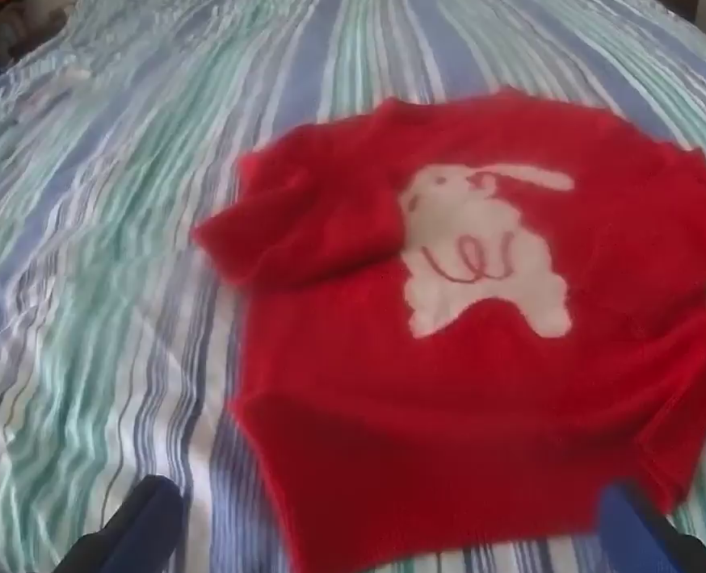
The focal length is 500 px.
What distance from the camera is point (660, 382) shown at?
25.4 centimetres

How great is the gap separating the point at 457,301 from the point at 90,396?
0.269 metres

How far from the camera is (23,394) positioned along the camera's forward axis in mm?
324

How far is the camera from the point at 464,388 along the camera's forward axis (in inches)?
11.12

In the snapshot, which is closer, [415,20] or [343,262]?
[343,262]

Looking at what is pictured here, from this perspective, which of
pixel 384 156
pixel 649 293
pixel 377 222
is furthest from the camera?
pixel 384 156

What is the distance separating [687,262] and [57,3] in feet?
8.146

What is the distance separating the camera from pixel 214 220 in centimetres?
37.4

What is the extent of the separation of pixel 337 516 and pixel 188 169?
1.295ft

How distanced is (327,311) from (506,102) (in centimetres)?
31.7

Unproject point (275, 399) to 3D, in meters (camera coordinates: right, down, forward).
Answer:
(-0.045, 0.064, 0.279)

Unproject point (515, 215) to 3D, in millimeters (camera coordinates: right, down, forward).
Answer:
(130, -59, 383)

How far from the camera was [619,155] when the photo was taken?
42.1 cm

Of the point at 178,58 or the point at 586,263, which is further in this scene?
the point at 178,58

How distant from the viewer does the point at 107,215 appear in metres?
0.462

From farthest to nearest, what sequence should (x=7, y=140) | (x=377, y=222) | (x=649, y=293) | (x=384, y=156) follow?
(x=7, y=140)
(x=384, y=156)
(x=377, y=222)
(x=649, y=293)

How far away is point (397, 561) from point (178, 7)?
1342 mm

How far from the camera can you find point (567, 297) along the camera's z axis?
0.318 metres

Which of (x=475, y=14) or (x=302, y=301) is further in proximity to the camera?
(x=475, y=14)

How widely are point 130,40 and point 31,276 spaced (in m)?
0.832

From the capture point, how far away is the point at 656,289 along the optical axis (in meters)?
0.315

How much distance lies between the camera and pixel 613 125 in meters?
0.451

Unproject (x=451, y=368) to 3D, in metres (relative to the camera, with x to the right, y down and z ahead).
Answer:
(0.059, 0.049, 0.293)
